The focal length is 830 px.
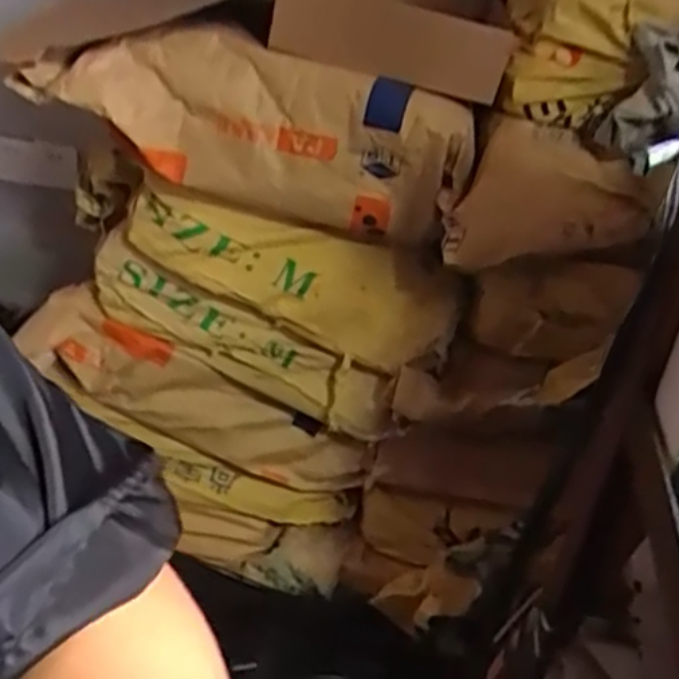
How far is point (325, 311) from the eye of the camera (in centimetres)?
109.1

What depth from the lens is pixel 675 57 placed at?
2.859 ft

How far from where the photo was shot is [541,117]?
3.278 feet

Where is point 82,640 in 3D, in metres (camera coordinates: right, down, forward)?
(-0.081, 0.095, 0.263)

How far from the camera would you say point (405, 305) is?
1.061 meters

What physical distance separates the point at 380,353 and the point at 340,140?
0.942ft

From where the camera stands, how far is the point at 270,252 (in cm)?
106.9

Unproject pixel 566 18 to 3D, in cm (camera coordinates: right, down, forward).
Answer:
(26.8, -37.8, 96.2)

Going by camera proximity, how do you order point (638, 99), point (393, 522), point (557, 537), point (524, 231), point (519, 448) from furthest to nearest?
point (393, 522), point (519, 448), point (524, 231), point (638, 99), point (557, 537)

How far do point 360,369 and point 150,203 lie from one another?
1.169 ft

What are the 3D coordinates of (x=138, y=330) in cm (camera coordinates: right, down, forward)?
(-29.0, -1.3, 119.9)

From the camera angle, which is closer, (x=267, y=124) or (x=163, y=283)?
(x=267, y=124)

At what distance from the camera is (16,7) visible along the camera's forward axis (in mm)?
1502

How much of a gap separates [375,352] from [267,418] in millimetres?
262

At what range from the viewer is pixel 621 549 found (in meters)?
0.670

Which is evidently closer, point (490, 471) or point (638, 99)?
point (638, 99)

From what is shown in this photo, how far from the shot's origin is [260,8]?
1.005m

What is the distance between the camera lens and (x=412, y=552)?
129.5 cm

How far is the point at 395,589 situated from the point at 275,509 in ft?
0.758

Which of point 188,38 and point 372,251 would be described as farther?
point 372,251

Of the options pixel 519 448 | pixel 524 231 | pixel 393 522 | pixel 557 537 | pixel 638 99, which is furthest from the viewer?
pixel 393 522

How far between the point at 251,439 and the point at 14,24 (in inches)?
35.47

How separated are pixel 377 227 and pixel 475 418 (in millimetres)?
312
